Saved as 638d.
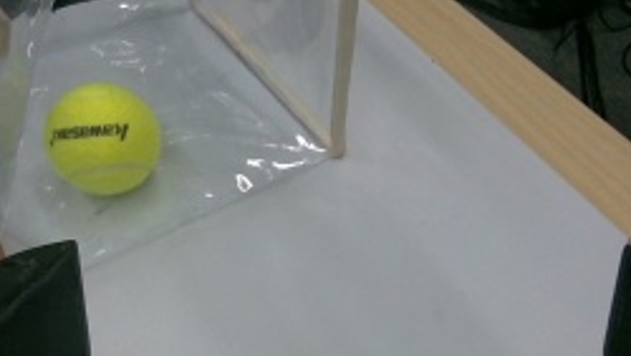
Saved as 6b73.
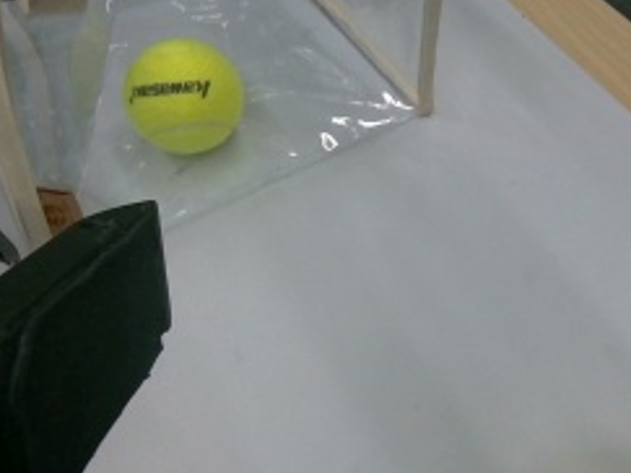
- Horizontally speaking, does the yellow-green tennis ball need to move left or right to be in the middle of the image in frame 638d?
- Right
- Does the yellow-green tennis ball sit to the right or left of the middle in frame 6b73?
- Left
